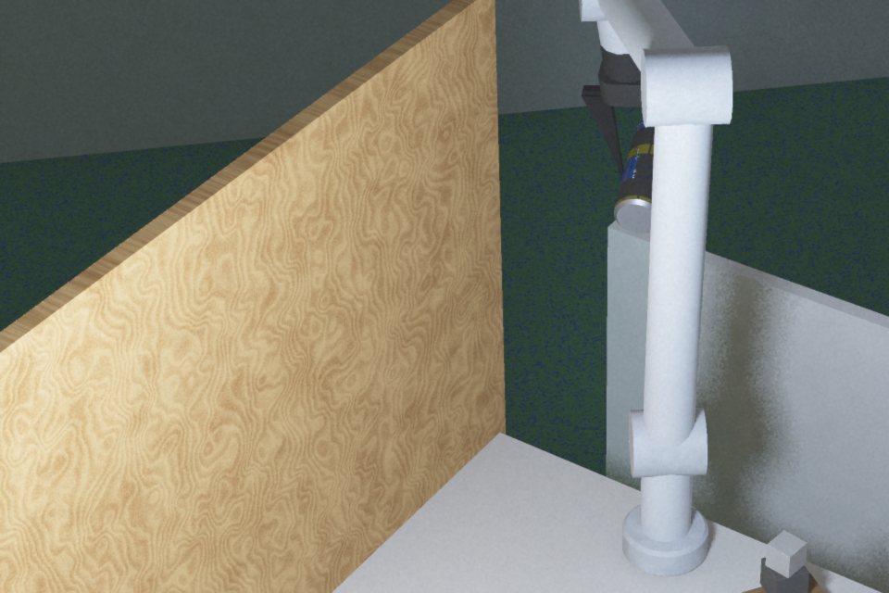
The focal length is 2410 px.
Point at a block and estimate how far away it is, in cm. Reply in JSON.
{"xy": [786, 554], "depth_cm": 249.2}
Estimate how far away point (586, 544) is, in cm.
265.0
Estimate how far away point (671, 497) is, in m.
2.559
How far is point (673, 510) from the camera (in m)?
2.571
